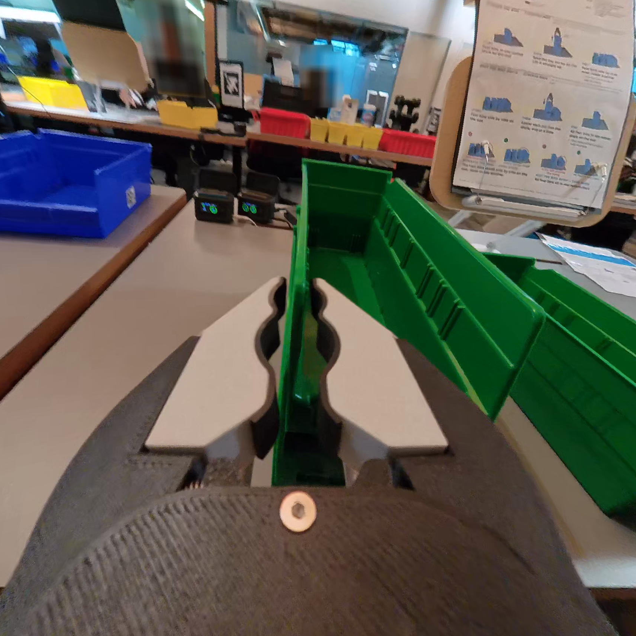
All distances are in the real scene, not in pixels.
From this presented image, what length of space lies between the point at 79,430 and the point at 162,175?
235.9cm

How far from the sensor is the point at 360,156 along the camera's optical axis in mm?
1862

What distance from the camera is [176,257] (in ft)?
1.53

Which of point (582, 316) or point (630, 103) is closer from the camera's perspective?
point (582, 316)

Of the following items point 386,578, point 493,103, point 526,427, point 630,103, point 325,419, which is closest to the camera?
point 386,578

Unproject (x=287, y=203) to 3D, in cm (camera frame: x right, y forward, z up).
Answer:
(-29.5, 270.2, 106.4)

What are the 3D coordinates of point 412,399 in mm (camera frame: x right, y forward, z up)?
(23, 77, -20)

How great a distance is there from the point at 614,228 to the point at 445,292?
3139 millimetres

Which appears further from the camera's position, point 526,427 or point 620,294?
point 620,294

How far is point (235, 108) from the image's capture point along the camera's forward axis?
235.5cm

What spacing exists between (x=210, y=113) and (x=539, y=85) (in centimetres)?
173.6

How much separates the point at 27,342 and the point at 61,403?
0.307 ft

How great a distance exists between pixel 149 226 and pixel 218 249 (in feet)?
0.47

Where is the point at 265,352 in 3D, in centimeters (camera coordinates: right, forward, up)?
(-1.7, 9.6, -1.1)

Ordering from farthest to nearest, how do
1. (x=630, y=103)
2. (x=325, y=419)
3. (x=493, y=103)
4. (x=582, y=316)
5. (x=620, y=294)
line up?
(x=620, y=294) → (x=630, y=103) → (x=493, y=103) → (x=582, y=316) → (x=325, y=419)

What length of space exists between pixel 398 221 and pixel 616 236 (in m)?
3.11

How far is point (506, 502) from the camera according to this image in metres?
0.06

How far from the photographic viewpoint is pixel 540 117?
19.90 inches

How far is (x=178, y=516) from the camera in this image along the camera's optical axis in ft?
0.16

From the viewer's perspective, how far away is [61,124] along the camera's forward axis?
1542mm

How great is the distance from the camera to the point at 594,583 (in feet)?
0.72

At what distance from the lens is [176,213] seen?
664 millimetres

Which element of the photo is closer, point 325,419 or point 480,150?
point 325,419
